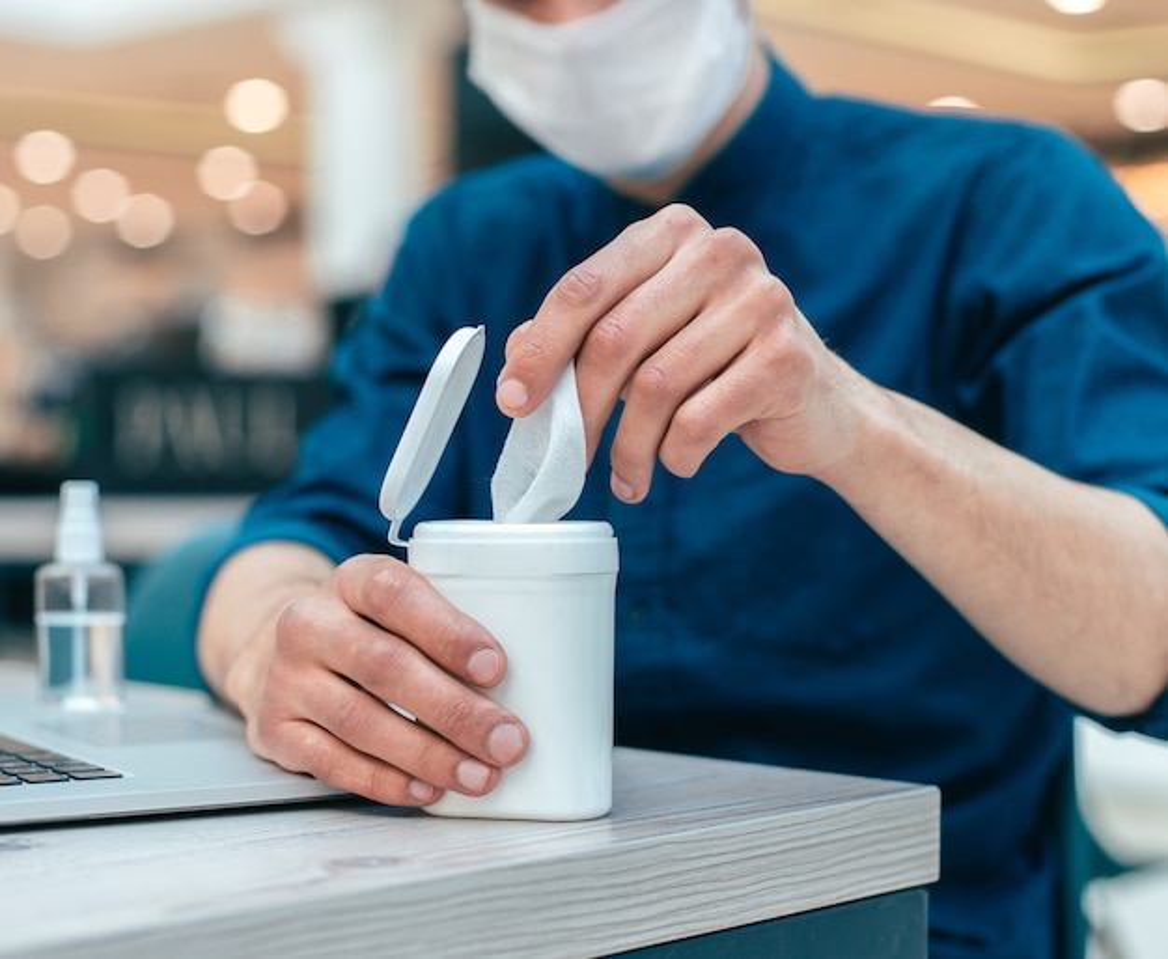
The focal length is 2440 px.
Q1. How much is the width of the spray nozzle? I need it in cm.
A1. 2.2 cm

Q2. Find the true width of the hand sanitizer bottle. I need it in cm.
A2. 4.8 cm

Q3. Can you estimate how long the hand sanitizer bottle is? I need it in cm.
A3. 12.4 cm

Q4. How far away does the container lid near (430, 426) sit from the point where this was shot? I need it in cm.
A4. 95.2 cm

